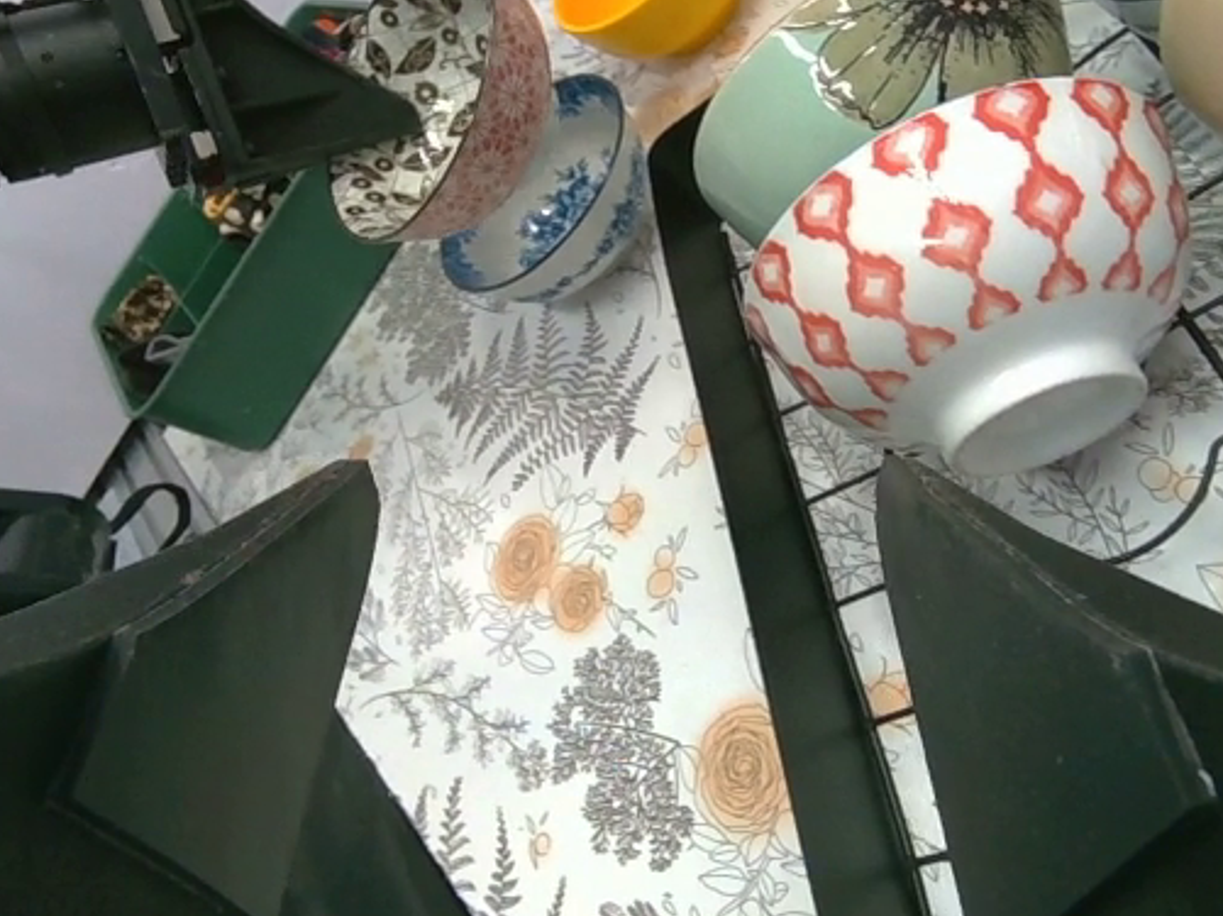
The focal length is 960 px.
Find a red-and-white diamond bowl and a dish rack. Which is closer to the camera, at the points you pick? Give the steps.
Red-and-white diamond bowl: at (970, 284), depth ≈ 20.7 cm
Dish rack: at (880, 870), depth ≈ 23.0 cm
Comparison: 20.7 < 23.0
Answer: red-and-white diamond bowl
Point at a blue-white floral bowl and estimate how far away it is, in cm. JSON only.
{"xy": [574, 174], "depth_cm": 49.7}
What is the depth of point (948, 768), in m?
0.116
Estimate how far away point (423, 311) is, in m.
0.576
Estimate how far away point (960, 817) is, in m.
0.113
